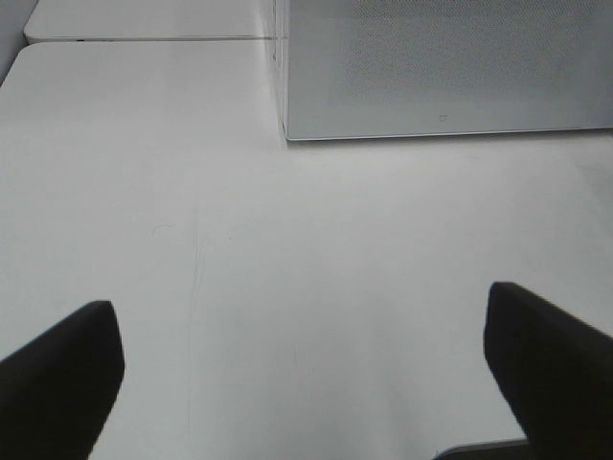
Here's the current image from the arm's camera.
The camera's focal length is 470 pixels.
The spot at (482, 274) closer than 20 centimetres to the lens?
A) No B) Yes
A
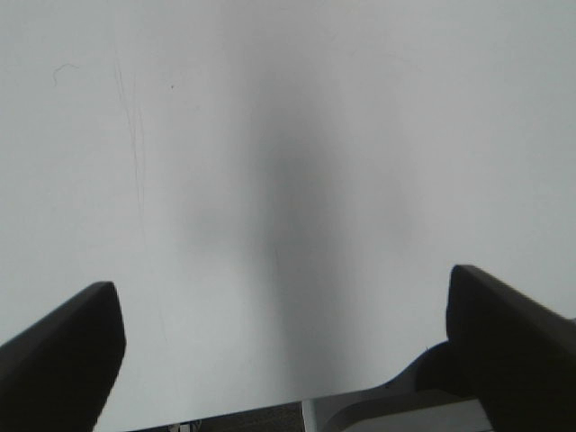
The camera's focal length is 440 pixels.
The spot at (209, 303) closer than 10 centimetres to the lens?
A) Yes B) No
B
